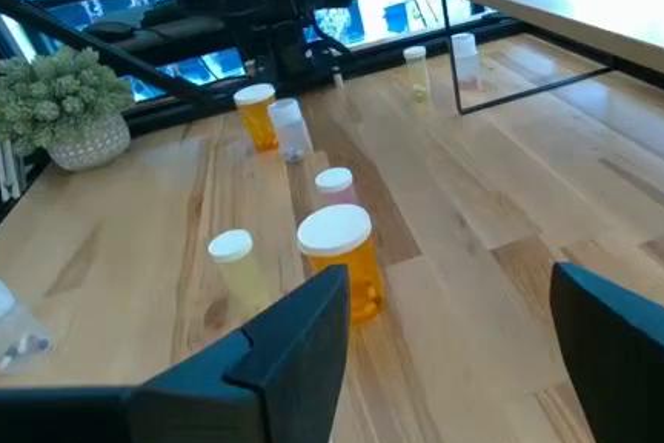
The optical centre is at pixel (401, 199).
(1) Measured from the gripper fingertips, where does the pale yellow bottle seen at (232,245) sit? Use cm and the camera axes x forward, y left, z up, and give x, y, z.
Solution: (20.2, 12.0, -1.1)
